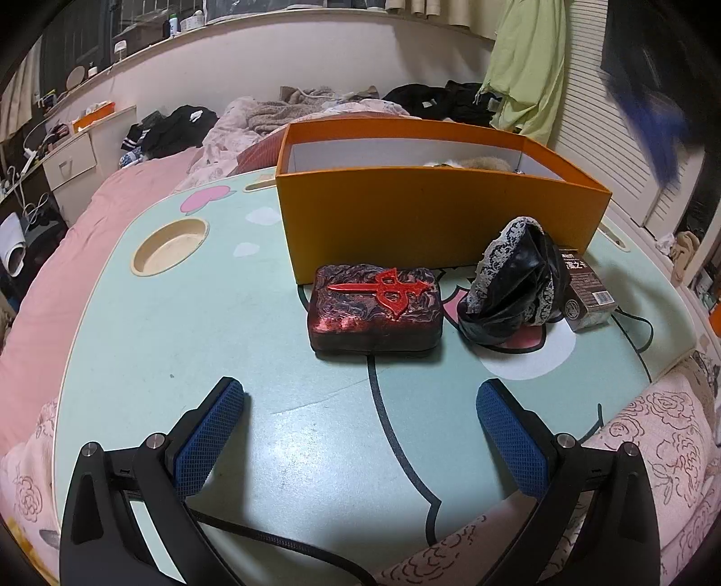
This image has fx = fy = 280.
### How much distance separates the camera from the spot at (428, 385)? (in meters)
0.134 meters.

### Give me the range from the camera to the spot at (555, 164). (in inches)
7.6 inches.

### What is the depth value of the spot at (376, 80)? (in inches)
41.3 inches.

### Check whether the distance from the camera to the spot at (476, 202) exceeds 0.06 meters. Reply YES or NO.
YES.

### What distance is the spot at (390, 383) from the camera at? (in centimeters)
13.4 centimeters.

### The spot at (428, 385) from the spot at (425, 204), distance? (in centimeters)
9.6 centimeters.

